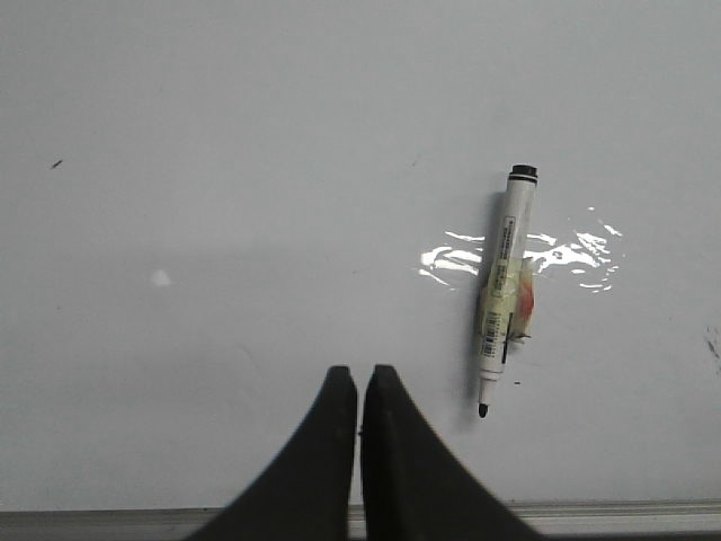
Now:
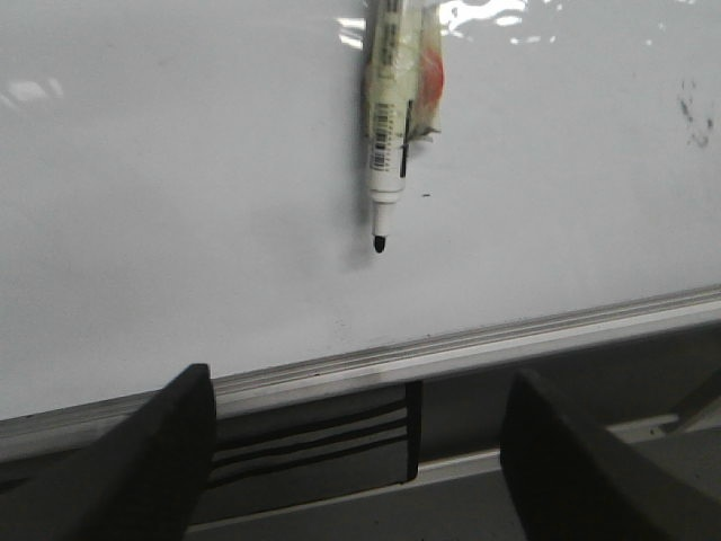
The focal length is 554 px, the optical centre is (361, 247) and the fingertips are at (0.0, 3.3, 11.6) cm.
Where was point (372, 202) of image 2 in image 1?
[479, 379]
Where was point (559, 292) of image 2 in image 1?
[620, 481]
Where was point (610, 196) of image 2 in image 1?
[657, 406]
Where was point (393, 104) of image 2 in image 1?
[500, 313]
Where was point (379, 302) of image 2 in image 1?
[477, 463]
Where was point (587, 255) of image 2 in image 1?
[641, 452]
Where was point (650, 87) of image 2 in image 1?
[683, 328]
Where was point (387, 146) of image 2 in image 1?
[494, 340]
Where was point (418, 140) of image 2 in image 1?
[514, 341]
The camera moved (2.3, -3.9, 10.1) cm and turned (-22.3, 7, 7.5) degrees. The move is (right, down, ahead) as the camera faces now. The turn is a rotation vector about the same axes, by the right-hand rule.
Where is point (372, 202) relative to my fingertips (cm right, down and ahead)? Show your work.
Match in image 1: (479, 379)
Lens distortion: small
Without the rotation = (479, 379) rotated by (22.3, -7, -7.5) degrees = (410, 149)
Disparity in y = 149 - 202 = -53 px
Pixels from centre = 149 - 247 = -98 px
Depth = (focal length * move down - pixels from centre * move ahead) / disparity = (554 * (-3.9) - (-98) * 10.1) / (-53) = (-2160.6 - (-989.8)) / (-53) = -1170.8 / (-53) = 22.1 cm
Right of the camera = (x - centre x) * depth / focal length = (372 - 361) * 22.1 / 554 = 0.4 cm
Down from the camera = (y - centre y) * depth / focal length = (202 - 247) * 22.1 / 554 = -1.8 cm
Offset = (right, down, depth) - fingertips = (0.4, -1.8, 22.1) - (0.0, 3.3, 11.6) = (0.4, -5.1, 10.5) cm
Would closing now pinch that exact spot? no
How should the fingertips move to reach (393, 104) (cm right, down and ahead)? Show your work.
Match in image 1: (500, 313)
Lens distortion: small
Without the rotation = (500, 313) rotated by (22.3, -7, -7.5) degrees = (426, 80)
Disparity in x = 426 - 393 = 33 px
Pixels from centre = 426 - 361 = 65 px
Depth = (focal length * move right - pixels from centre * move ahead) / disparity = (554 * 2.3 - 65 * 10.1) / 33 = (1274.2 - 656.5) / 33 = 617.7 / 33 = 18.7 cm
Right of the camera = (x - centre x) * depth / focal length = (393 - 361) * 18.7 / 554 = 1.1 cm
Down from the camera = (y - centre y) * depth / focal length = (104 - 247) * 18.7 / 554 = -4.8 cm
Offset = (right, down, depth) - fingertips = (1.1, -4.8, 18.7) - (0.0, 3.3, 11.6) = (1.1, -8.1, 7.1) cm
Would closing now pinch that exact spot? no
